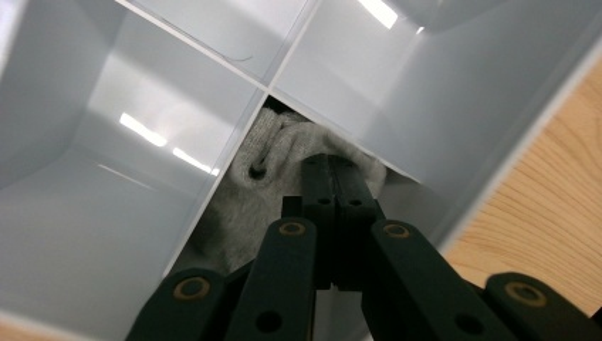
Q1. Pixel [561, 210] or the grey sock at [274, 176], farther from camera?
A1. pixel [561, 210]

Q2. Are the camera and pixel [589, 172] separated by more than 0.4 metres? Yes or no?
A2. no

